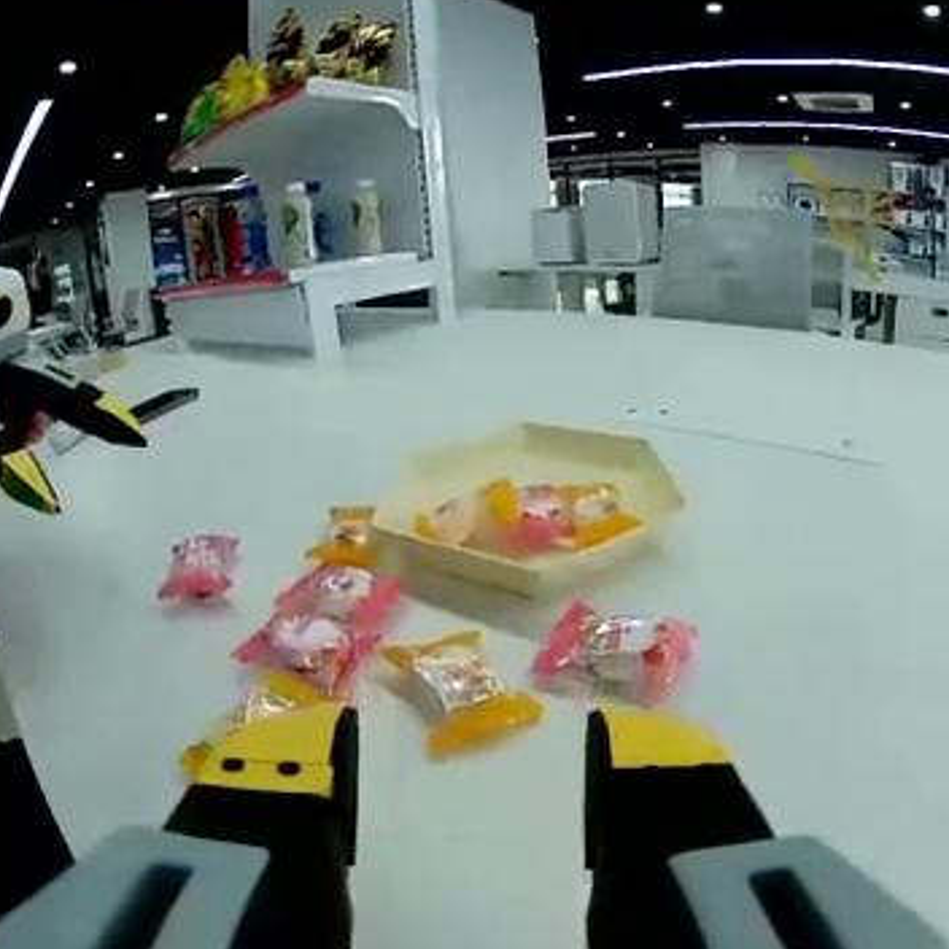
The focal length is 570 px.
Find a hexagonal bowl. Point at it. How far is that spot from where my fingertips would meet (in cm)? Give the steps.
Where the fingertips would meet: pixel (514, 672), depth ≈ 12.8 cm
Hexagonal bowl: pixel (529, 451), depth ≈ 47.8 cm
Forward = object depth − fingertip depth = 47.8 − 12.8 = 35.0 cm
Right of the fingertips ≈ 4.2 cm
Down from the fingertips ≈ -4.5 cm
Total distance = √(forward² + right² + down²) = √(35.0² + 4.2² + (-4.5)²) = 35.5 cm
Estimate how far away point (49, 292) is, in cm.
512.0
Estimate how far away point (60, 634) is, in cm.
28.5
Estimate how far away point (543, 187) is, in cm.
342.8
